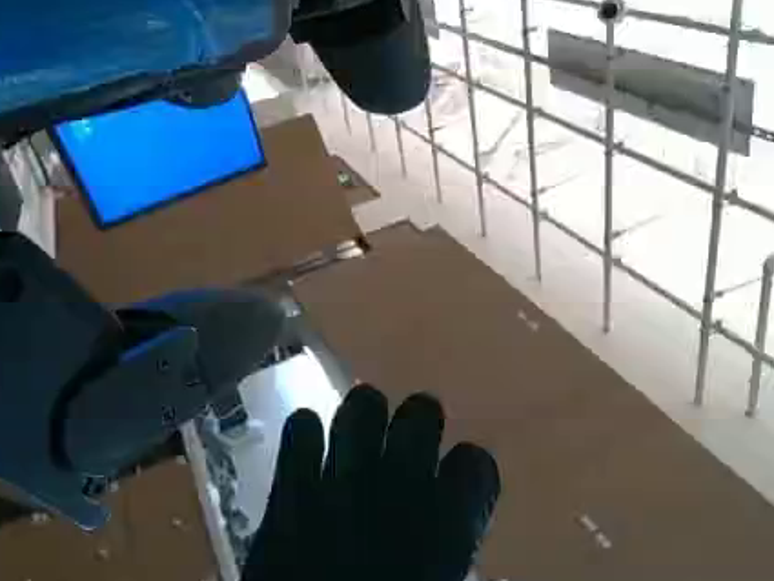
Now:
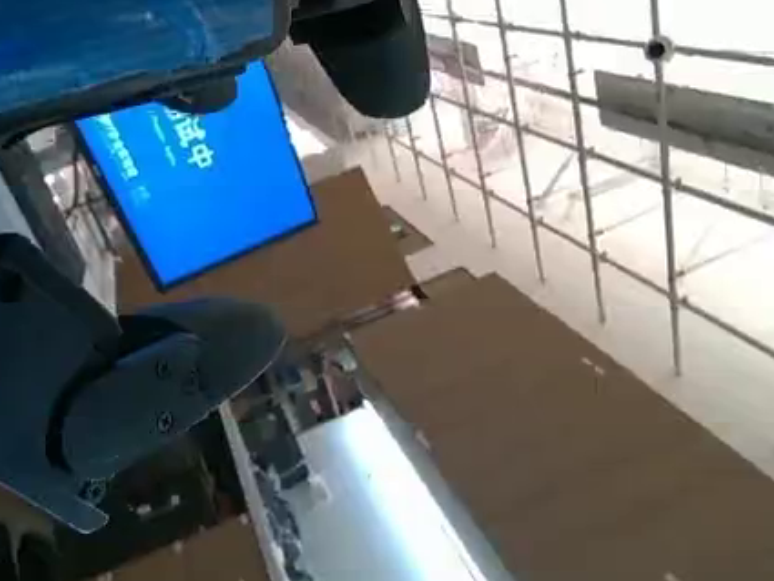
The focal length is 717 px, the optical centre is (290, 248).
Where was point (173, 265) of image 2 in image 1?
[116, 204]
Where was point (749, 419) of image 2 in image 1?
[668, 375]
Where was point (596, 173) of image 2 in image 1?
[542, 132]
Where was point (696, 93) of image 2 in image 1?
[644, 57]
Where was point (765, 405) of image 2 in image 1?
[685, 362]
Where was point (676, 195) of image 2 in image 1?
[617, 157]
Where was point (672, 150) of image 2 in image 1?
[617, 112]
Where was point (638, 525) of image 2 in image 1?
[560, 472]
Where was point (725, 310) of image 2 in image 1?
[655, 271]
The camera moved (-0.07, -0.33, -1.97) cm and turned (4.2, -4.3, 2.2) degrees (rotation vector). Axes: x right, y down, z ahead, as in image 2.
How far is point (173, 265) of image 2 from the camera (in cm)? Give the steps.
Match in image 1: (116, 204)
Lens distortion: small
Without the rotation = (116, 204) rotated by (-4.2, 4.3, -2.2) degrees = (172, 262)
Parallax in y = 262 - 265 = -3 px, too small to triangulate
Depth ≈ 135.5 cm
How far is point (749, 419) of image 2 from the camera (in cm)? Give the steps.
Match in image 1: (668, 375)
Lens distortion: small
Without the rotation = (668, 375) rotated by (-4.2, 4.3, -2.2) degrees = (752, 420)
Parallax in x = 752 - 749 = 3 px, too small to triangulate
Depth ≈ 288.2 cm
